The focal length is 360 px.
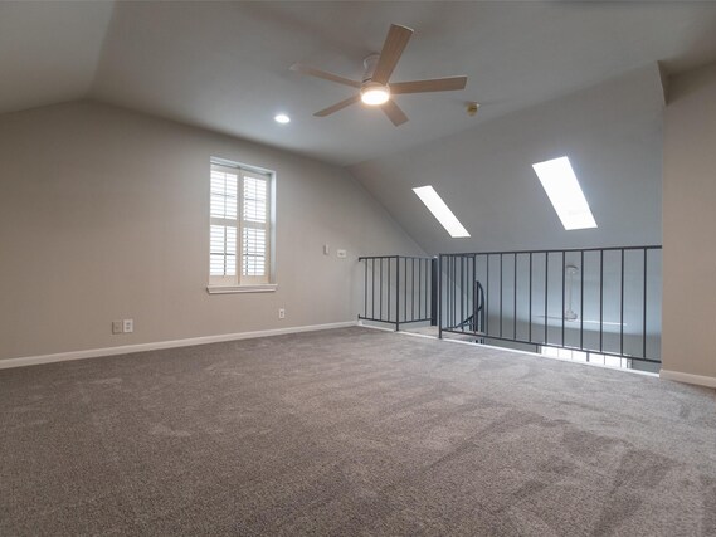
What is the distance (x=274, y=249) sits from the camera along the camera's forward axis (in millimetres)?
4620

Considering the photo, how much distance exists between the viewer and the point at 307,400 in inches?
89.1

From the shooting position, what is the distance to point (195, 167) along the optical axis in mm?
3970

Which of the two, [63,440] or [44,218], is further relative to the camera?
[44,218]

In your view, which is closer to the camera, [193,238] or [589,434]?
[589,434]

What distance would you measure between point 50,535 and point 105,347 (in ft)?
8.79

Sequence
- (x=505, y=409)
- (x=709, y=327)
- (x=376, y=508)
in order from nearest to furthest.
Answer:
1. (x=376, y=508)
2. (x=505, y=409)
3. (x=709, y=327)

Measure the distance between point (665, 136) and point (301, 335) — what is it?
158 inches

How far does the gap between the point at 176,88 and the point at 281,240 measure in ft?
6.83

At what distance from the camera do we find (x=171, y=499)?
1.26 m

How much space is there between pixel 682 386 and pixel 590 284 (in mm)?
3069

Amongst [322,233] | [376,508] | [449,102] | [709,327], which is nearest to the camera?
[376,508]

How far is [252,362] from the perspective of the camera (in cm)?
316

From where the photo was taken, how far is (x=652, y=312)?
17.1 feet

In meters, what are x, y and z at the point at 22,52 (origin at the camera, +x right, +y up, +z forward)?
(-2.07, 1.33, 2.13)

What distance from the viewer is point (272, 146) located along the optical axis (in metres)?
4.57

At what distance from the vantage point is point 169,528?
111 centimetres

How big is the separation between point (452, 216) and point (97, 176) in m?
4.80

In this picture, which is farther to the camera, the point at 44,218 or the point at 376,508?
the point at 44,218

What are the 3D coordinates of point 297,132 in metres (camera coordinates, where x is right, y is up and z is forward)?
(-0.70, 1.55, 4.10)

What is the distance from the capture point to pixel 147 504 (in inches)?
48.3

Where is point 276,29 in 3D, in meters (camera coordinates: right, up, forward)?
(-0.54, 1.57, 2.35)

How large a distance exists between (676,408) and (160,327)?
4.20m
